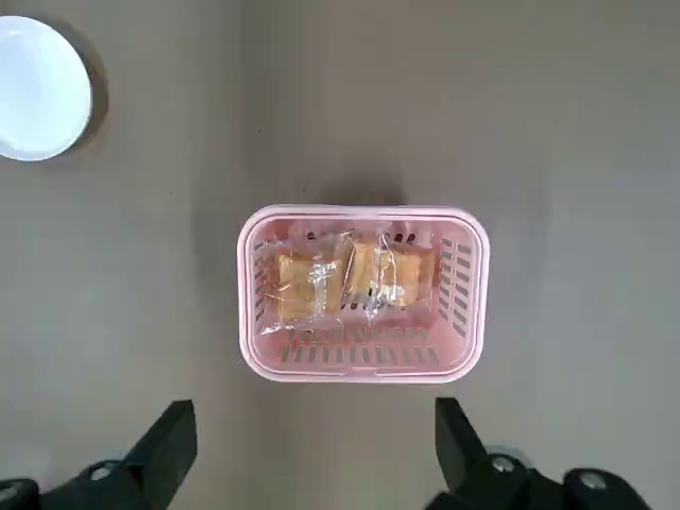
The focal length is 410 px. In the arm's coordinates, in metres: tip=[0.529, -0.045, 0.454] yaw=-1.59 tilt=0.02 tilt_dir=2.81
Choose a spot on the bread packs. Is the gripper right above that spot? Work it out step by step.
Bread packs: pixel (340, 281)
Where the gripper would land: (337, 263)
Error right in the image ≈ 0.004 m
Error up in the image ≈ -0.020 m
Image right, in the arm's axes = (cos(yaw), sin(yaw)) = (cos(-1.59), sin(-1.59)) = (-0.019, -1.000)
Image up, in the arm's axes = (-sin(yaw), cos(yaw)) = (1.000, -0.019)
Move = error right × image right + error up × image up = 0.004 × (-0.019, -1.000) + (-0.020) × (1.000, -0.019) = (-0.020, -0.004) m
Goal = tip + move = (0.529, -0.045) + (-0.020, -0.004) = (0.509, -0.049) m
Distance to move = √((-0.020)² + (-0.004)²) = 0.02040 m
Lined up (within 0.02 m)? 0.02040 ≥ 0.02, so no
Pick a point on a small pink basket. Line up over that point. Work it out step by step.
Small pink basket: pixel (367, 356)
Where the gripper would land: (337, 263)
Error right in the image ≈ 0.036 m
Error up in the image ≈ -0.119 m
Image right, in the arm's axes = (cos(yaw), sin(yaw)) = (cos(-1.59), sin(-1.59)) = (-0.019, -1.000)
Image up, in the arm's axes = (-sin(yaw), cos(yaw)) = (1.000, -0.019)
Move = error right × image right + error up × image up = 0.036 × (-0.019, -1.000) + (-0.119) × (1.000, -0.019) = (-0.120, -0.034) m
Goal = tip + move = (0.529, -0.045) + (-0.120, -0.034) = (0.409, -0.079) m
Distance to move = √((-0.120)² + (-0.034)²) = 0.125 m
Lined up before moving (within 0.02 m)? 0.125 ≥ 0.02, so no
